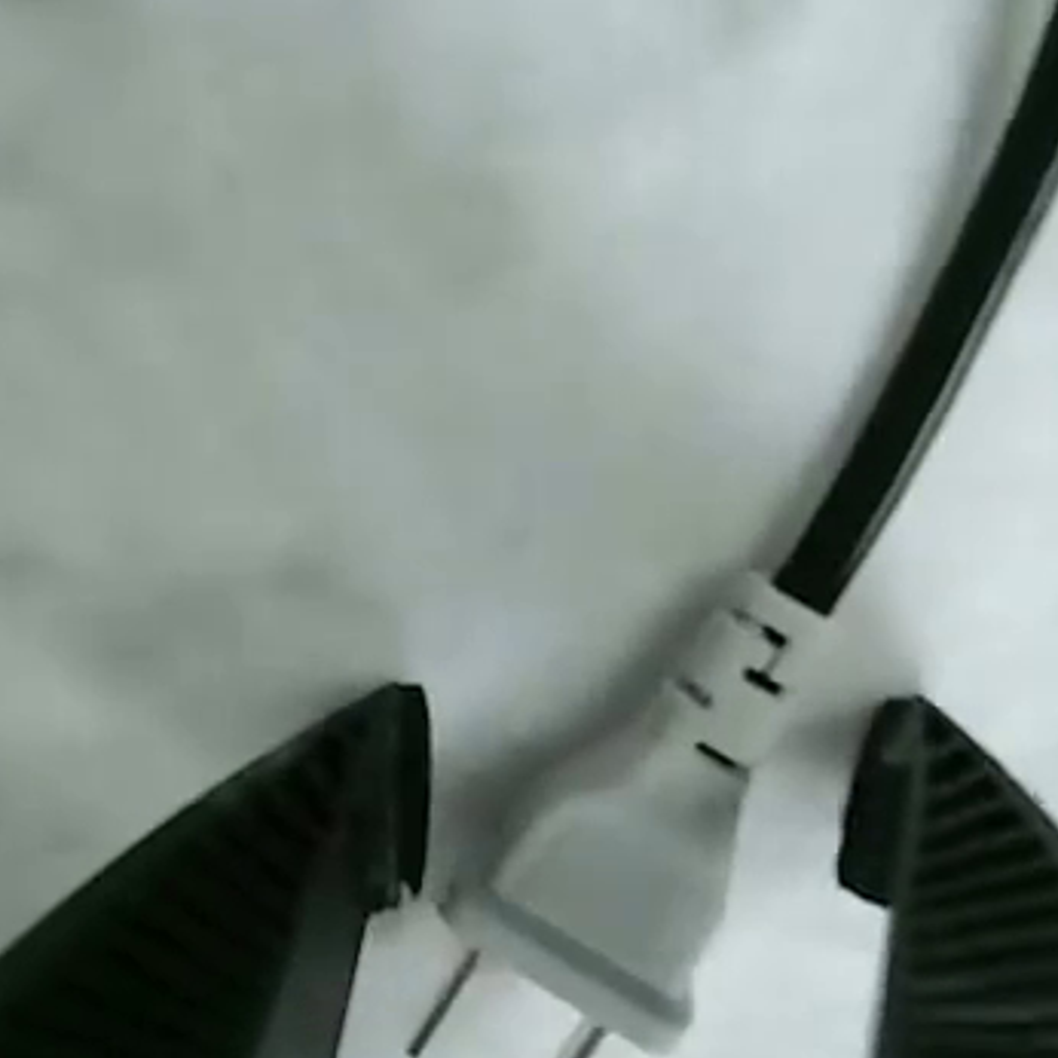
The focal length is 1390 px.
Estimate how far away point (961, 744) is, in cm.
11.6
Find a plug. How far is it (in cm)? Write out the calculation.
Pixel: (600, 894)
Edge pixels: (539, 784), (722, 906)
Span in pixels = √((722 - 539)² + (906 - 784)²) = 220 px
Actual span ≈ 1.9 cm
Distance from the camera = focal length · actual span / span in pixels = 1390 · 1.9 / 220 = 12.0 cm
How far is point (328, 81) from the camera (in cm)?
10.2
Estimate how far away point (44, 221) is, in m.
0.108
